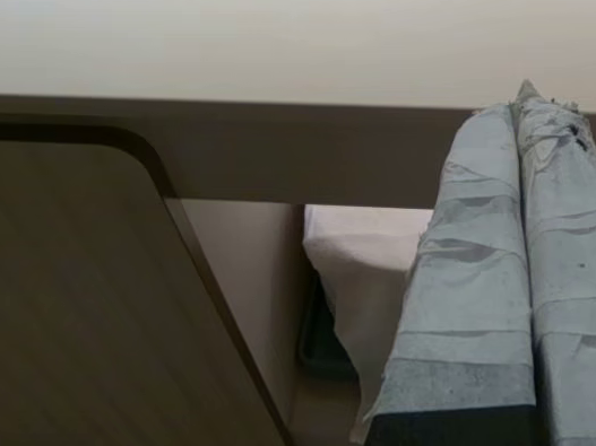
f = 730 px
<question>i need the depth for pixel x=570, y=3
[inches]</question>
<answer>Roughly 16.6 in</answer>
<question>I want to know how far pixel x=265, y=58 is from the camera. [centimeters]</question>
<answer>Roughly 43.3 cm</answer>
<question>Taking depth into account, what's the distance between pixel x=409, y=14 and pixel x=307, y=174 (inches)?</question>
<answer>Roughly 4.7 in</answer>
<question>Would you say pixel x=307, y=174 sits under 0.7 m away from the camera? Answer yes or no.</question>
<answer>Yes</answer>
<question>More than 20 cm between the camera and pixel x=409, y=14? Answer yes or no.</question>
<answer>Yes</answer>
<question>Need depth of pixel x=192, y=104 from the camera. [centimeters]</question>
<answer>Roughly 42.2 cm</answer>
